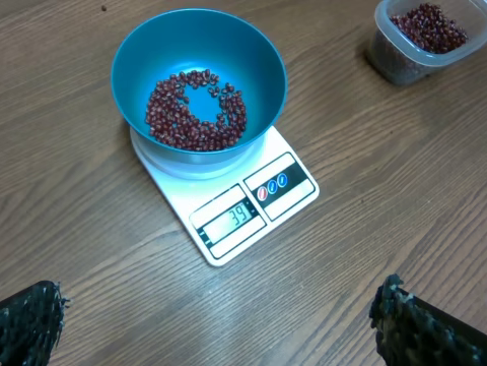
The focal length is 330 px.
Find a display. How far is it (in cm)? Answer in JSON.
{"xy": [235, 217], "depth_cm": 35.2}
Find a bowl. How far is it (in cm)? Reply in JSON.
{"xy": [191, 40], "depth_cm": 36.1}
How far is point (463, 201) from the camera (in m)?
0.408
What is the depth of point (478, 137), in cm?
44.5
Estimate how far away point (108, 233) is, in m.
0.351
